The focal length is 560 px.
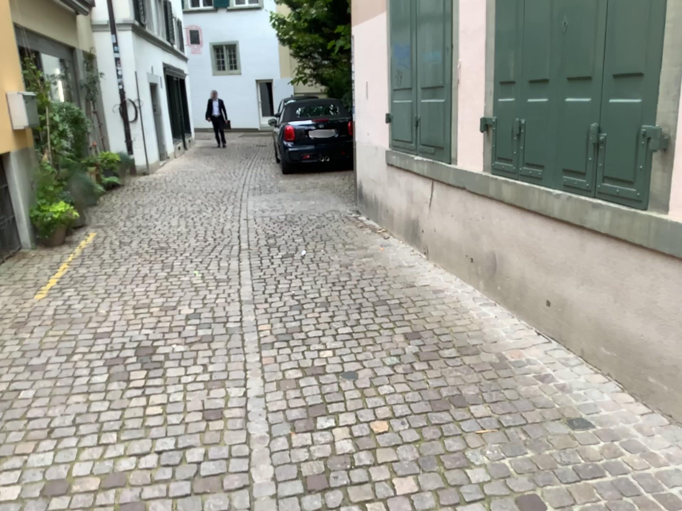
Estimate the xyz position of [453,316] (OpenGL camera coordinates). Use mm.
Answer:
(772, -400, -3666)

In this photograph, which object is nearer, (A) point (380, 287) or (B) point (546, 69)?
(B) point (546, 69)

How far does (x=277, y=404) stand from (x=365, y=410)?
17.1 inches

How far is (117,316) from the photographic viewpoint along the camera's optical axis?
389 cm

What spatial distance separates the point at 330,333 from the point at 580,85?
1979mm

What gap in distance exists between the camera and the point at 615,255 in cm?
264

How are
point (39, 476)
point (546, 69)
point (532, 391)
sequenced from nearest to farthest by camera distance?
point (39, 476) < point (532, 391) < point (546, 69)

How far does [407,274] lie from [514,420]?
2.16 m

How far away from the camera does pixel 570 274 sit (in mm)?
2998

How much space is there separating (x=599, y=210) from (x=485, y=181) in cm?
117

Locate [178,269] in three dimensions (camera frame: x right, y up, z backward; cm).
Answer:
(-139, -12, -498)

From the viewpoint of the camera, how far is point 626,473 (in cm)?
211

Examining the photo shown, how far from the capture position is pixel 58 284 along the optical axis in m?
4.68

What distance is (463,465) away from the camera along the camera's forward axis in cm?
222

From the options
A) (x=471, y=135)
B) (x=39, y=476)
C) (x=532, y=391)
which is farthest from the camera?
(x=471, y=135)

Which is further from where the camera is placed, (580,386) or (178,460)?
(580,386)

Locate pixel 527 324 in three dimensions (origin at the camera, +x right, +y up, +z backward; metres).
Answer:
(1.18, -0.42, -3.44)

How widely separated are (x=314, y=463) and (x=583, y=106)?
2.11 metres

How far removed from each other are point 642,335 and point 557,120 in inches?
47.0

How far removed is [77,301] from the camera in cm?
425

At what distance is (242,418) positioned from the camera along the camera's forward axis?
8.66ft

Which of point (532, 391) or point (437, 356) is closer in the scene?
point (532, 391)

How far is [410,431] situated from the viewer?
2.47 meters
